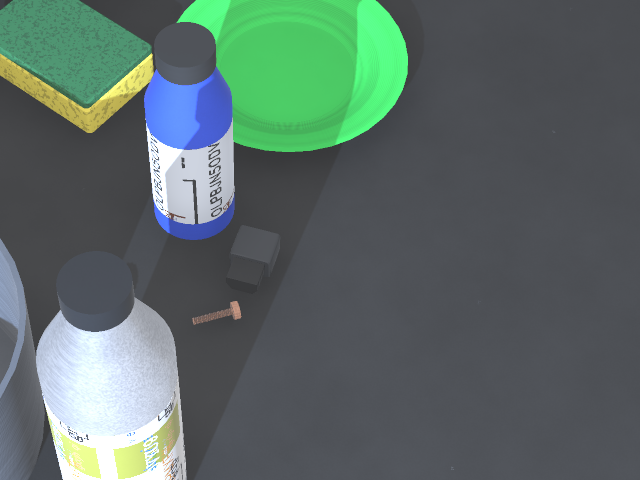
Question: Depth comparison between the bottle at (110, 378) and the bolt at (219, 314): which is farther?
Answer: The bolt

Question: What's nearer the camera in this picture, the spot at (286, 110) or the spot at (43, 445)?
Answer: The spot at (43, 445)

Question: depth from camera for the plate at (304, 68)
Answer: About 35.5 inches

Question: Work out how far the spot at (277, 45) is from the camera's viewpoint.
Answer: About 35.9 inches

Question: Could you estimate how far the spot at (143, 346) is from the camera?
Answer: About 24.4 inches

